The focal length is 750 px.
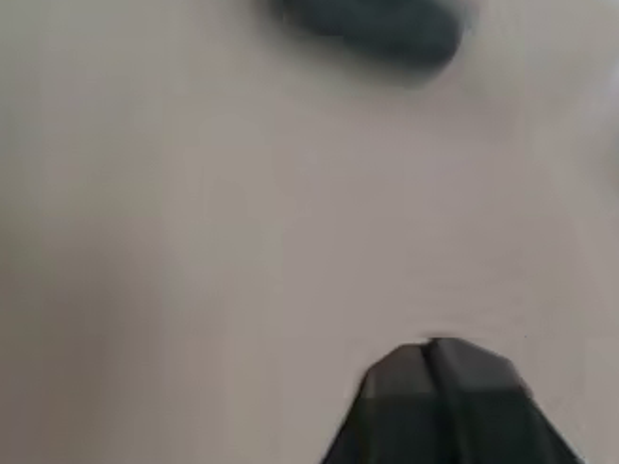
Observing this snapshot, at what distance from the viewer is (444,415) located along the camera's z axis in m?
0.068

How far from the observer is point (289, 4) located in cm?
34.0

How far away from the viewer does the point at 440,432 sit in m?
0.067

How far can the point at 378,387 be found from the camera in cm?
7.4
